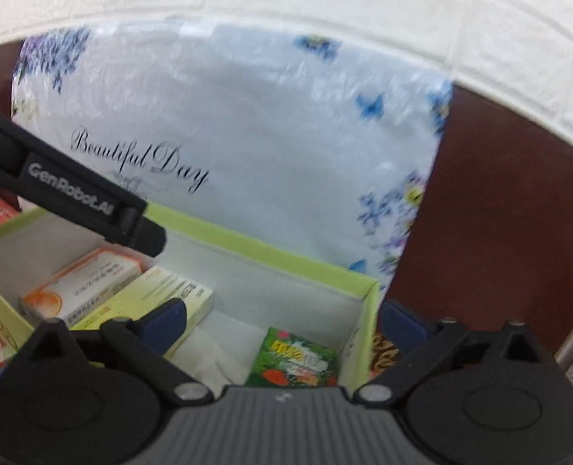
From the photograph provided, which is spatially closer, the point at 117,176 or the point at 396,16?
the point at 396,16

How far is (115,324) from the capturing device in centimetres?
8.2

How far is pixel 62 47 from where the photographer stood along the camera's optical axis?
0.223 metres

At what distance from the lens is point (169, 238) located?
259 mm

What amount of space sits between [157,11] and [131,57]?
0.175ft

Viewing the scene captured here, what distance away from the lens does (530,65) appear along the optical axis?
156 mm

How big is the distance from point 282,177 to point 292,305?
0.102 meters

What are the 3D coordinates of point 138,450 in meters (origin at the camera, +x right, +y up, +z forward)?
(-0.024, -0.036, 0.038)

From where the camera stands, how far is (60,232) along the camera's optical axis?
235 millimetres

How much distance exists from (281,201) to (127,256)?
0.171m

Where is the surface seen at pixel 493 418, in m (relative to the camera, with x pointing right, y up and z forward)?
(0.039, -0.035, 0.041)

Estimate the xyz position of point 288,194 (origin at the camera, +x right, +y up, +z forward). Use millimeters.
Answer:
(2, 27, 221)

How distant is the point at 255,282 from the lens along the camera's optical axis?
0.249m

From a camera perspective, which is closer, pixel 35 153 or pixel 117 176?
pixel 35 153

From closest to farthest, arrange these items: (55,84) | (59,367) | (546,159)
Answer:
(59,367) → (546,159) → (55,84)

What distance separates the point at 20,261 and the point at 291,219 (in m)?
0.232

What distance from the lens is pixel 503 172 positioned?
17.5 cm

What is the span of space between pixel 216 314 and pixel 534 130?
0.979 feet

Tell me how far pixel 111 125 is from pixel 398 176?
243mm

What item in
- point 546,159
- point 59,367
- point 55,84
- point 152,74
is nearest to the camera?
point 59,367

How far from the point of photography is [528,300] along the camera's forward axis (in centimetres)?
19.8

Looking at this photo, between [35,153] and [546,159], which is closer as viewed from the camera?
[35,153]

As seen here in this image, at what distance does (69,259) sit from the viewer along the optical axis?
0.833 ft
